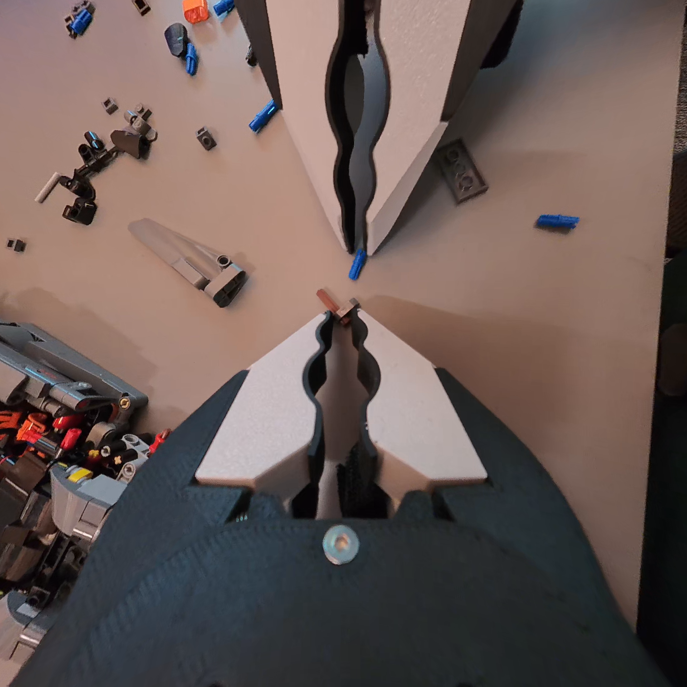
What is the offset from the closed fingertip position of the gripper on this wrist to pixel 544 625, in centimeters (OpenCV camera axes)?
(2.8, 5.5, -11.1)

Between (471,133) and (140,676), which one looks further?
(471,133)

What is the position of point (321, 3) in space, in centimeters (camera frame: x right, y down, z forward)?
(-0.6, -10.2, 8.6)

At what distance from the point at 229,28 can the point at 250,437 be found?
251mm

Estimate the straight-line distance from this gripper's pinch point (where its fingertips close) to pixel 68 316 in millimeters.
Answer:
178

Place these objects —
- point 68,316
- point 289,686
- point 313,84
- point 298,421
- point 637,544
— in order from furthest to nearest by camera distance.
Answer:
1. point 68,316
2. point 637,544
3. point 313,84
4. point 298,421
5. point 289,686

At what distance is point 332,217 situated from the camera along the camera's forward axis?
5.32 inches

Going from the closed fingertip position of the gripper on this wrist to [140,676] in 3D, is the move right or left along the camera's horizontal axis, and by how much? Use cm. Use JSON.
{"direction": "left", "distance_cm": 2.6}

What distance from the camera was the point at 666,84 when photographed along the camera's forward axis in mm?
137

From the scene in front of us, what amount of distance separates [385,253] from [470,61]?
0.079m

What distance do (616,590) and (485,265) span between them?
0.155 m

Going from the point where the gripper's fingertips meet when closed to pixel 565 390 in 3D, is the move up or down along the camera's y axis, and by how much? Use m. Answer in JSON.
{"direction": "down", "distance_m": 0.037}

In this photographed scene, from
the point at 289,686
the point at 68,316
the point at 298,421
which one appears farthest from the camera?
the point at 68,316

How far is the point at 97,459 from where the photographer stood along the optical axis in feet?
0.475

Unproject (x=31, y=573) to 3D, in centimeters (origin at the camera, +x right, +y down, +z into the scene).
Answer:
(-14.2, 10.5, 13.2)

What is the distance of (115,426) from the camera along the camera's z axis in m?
0.158

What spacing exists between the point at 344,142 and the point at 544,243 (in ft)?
0.348

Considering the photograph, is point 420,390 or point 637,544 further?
point 637,544

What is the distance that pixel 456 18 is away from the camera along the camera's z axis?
0.080m

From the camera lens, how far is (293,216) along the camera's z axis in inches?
6.47

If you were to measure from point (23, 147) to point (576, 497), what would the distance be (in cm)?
39.4

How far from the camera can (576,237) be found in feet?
0.456

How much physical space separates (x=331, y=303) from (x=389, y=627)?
12.8 centimetres

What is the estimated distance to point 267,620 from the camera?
0.041 meters

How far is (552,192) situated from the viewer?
0.467ft

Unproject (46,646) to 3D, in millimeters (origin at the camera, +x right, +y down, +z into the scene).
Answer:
(-43, 44, 41)
